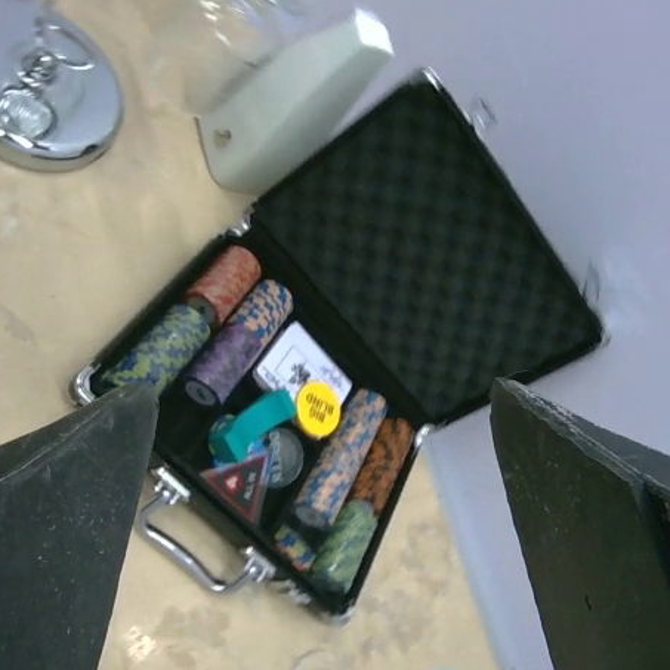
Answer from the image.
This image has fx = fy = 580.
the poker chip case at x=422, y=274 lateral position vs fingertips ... right: 8.9 centimetres
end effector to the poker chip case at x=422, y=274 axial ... 29.7 centimetres
